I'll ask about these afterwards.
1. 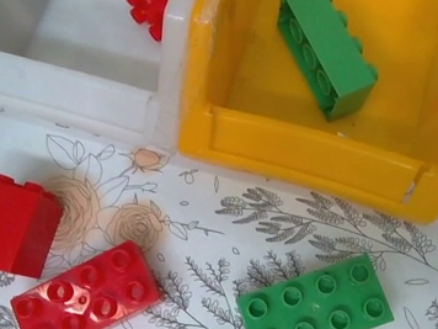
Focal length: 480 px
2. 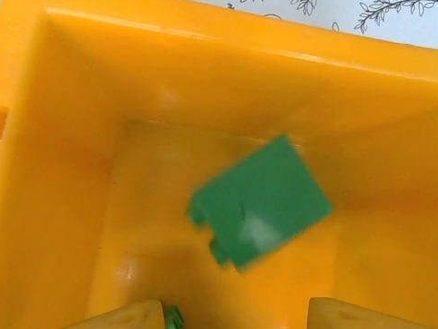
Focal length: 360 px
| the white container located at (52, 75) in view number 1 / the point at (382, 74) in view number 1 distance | 17 centimetres. |
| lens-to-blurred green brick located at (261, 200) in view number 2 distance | 11 centimetres. |
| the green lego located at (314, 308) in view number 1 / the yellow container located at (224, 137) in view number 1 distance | 9 centimetres. |
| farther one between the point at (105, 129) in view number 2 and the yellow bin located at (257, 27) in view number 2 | The point at (105, 129) in view number 2. |
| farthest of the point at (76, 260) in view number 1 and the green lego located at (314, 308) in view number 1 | The point at (76, 260) in view number 1. |
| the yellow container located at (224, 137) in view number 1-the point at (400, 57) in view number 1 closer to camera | The yellow container located at (224, 137) in view number 1. |
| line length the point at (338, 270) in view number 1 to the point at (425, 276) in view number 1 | 5 centimetres. |
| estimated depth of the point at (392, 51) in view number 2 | 8 centimetres. |
